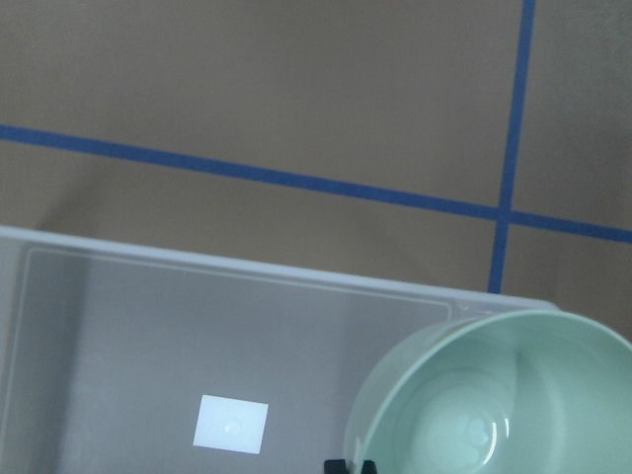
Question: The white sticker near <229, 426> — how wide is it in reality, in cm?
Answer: Approximately 4.6 cm

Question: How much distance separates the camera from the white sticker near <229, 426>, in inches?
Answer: Approximately 12.3 in

